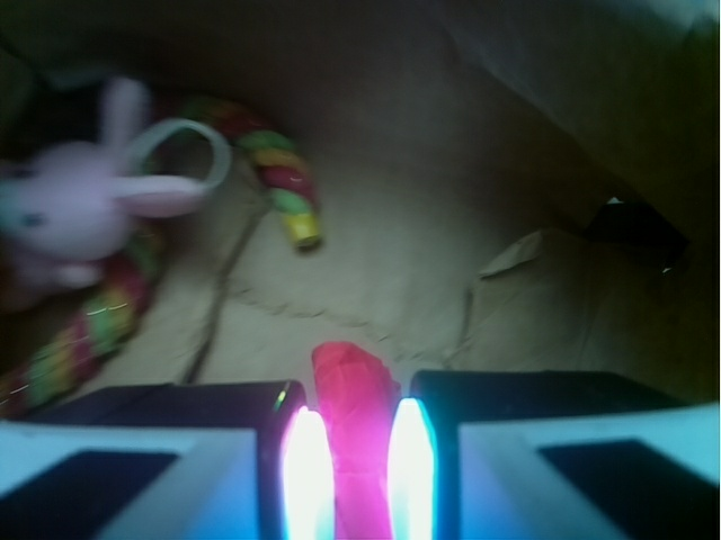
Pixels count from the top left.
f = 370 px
point (171, 37)-to-point (335, 131) depth gap = 3 cm
distance from camera to point (364, 232) = 16 cm
distance point (364, 232) to point (335, 131) = 5 cm
point (376, 323) camera distance = 16 cm
